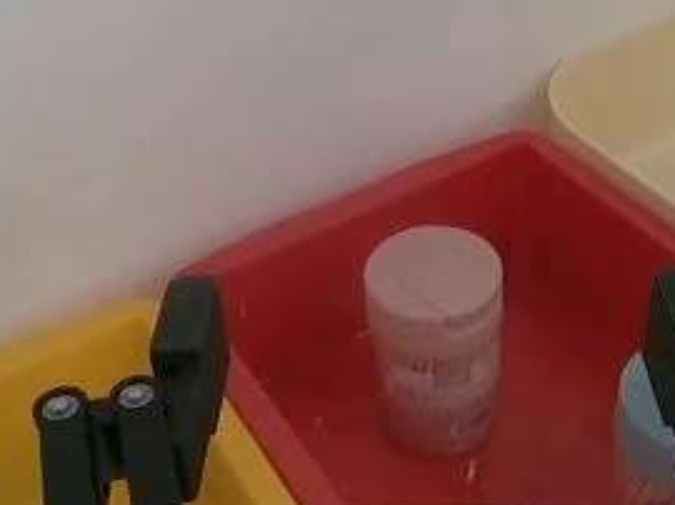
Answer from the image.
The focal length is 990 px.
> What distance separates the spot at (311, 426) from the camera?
40.8 cm
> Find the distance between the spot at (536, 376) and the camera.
42.4 cm
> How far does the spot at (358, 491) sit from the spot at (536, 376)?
9.6 cm
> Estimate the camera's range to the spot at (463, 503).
37.8 cm
